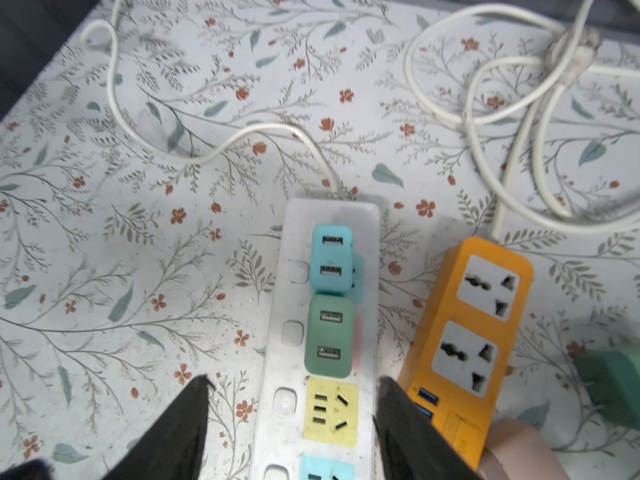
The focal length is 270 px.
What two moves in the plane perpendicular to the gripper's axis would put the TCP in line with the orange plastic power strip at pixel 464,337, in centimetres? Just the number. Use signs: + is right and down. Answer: (+11.4, +5.1)
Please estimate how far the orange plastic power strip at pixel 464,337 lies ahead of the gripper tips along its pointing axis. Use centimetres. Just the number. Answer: 7.5
